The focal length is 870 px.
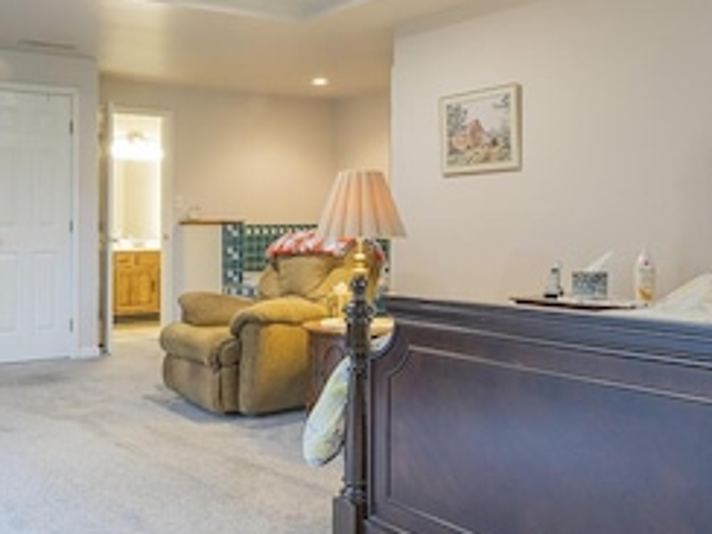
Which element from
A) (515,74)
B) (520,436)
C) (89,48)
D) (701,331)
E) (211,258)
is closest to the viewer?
(701,331)

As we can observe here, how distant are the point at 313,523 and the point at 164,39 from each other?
3997 mm

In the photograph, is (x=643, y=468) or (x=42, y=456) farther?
(x=42, y=456)

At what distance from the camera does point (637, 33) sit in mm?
4209

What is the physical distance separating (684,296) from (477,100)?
2064 millimetres

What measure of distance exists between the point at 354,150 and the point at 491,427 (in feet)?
22.1

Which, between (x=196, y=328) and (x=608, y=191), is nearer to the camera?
(x=608, y=191)

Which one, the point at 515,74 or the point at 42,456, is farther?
the point at 515,74

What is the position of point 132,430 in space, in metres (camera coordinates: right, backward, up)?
(-1.16, -4.48, -0.85)

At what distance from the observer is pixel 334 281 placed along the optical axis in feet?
17.6

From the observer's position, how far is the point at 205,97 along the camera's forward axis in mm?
8208

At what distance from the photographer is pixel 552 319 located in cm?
198

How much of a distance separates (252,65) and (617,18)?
3432 millimetres

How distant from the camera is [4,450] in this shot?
159 inches

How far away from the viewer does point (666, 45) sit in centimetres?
408

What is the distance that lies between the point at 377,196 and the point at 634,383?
8.27 ft

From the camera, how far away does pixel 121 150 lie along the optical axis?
9.96m

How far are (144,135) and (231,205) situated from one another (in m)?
2.07

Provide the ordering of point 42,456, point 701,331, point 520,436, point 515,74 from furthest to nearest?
1. point 515,74
2. point 42,456
3. point 520,436
4. point 701,331

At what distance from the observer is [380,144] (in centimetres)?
831

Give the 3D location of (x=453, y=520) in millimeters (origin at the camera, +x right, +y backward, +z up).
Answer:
(254, -2256, -665)

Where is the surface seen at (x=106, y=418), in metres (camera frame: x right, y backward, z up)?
(-1.37, -4.75, -0.84)

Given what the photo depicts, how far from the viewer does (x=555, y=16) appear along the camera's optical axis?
461 cm
